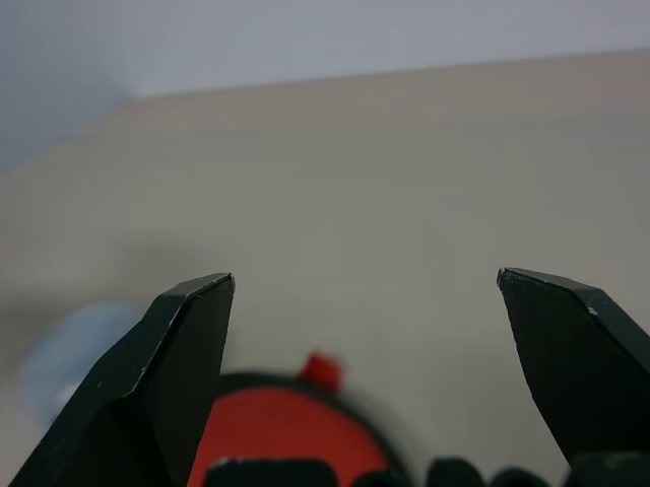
From the camera's point of view, which is nearer: point [159, 388] or point [360, 434]?
Point [159, 388]
From the camera's point of view, which is nearer: point [91, 379] or point [514, 277]?
Point [91, 379]
From the camera's point of view, which is nearer: point [529, 301] or point [339, 441]?
Point [529, 301]
Please verify whether the lens is less than 1 inch from point [583, 411]. Yes or no?
No
What's the straight distance from point [583, 411] over to point [159, 388]?
Around 2.9 inches
Give me the direct distance from point [514, 277] to point [529, 301].
Around 0.3 inches
